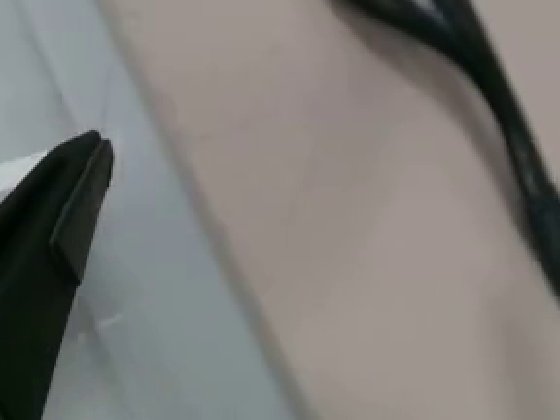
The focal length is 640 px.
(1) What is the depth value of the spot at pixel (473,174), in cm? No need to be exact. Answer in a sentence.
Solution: The estimated depth of the spot at pixel (473,174) from the camera is 20 cm.
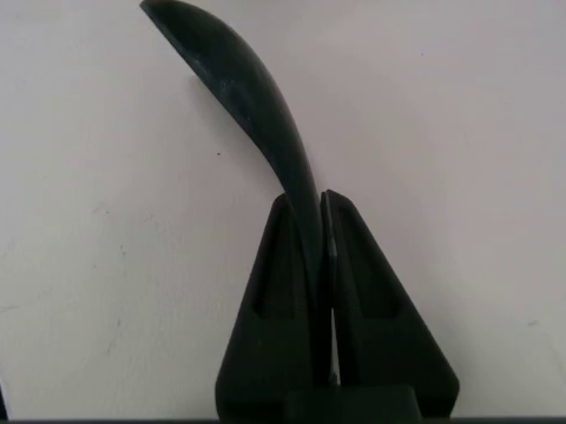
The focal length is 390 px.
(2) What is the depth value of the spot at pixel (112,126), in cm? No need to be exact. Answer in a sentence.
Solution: The estimated depth of the spot at pixel (112,126) from the camera is 14 cm.
